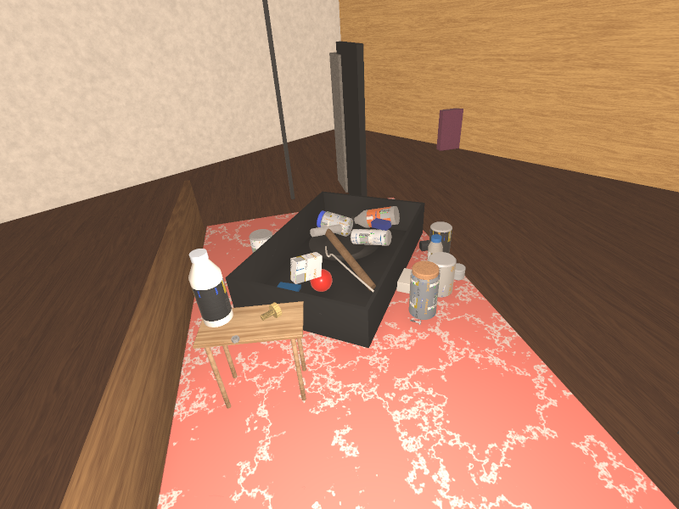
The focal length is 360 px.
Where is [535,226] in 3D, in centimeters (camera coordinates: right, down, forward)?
(136.7, -19.2, 252.4)

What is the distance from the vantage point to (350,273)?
114.4 cm

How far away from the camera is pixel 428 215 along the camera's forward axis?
9.073ft

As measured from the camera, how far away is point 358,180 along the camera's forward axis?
2792 mm

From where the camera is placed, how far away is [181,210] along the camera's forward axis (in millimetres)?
1182

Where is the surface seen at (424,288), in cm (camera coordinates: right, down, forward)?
(20.9, 8.2, 88.8)

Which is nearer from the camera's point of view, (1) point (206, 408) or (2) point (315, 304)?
(1) point (206, 408)

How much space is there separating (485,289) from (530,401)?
1.32 m

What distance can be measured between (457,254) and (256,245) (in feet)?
4.98

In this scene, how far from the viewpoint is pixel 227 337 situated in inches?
26.31

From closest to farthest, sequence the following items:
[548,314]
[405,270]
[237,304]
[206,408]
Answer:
[206,408]
[237,304]
[405,270]
[548,314]

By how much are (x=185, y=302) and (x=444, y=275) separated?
2.411 feet

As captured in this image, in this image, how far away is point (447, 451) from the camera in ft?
2.17

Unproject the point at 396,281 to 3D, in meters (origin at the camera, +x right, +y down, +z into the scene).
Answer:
(0.167, 0.078, 1.054)

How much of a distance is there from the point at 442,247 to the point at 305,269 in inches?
16.65

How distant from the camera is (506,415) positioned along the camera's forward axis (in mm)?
713

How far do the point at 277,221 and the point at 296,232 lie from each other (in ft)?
0.83

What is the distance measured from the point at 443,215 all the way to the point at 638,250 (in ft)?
3.94

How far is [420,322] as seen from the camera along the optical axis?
93.3 cm

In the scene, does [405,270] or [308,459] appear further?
[405,270]

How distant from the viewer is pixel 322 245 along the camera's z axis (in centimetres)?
128.8

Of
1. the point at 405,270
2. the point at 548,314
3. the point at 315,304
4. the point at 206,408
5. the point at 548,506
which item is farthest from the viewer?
the point at 548,314
